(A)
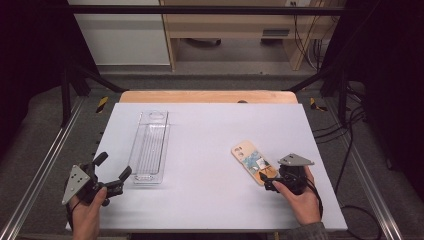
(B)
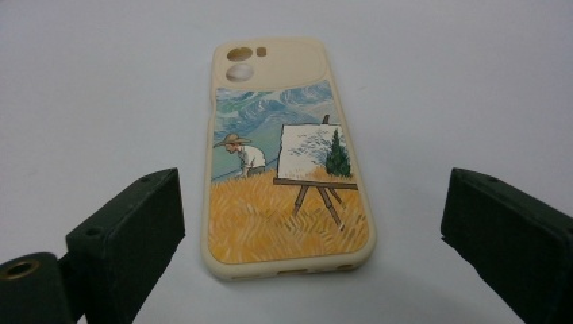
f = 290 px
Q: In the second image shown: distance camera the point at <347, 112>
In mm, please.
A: Around 192mm.
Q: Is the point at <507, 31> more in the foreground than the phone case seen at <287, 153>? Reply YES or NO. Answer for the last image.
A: NO
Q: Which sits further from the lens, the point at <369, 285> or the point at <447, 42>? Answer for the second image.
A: Farther: the point at <447, 42>
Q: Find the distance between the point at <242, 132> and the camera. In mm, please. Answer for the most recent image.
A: It's about 167mm away.
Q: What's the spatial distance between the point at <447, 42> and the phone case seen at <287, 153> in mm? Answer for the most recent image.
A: They're about 177mm apart.
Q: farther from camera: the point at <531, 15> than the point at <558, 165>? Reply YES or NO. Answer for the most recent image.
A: YES
